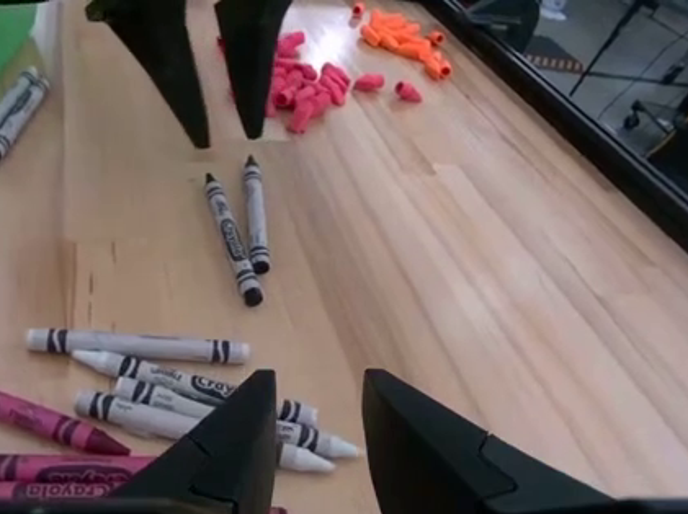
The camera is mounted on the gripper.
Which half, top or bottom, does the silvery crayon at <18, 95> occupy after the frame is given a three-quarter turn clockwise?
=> Bottom
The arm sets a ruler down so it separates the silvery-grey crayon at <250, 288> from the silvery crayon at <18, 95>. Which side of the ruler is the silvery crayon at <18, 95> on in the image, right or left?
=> Left
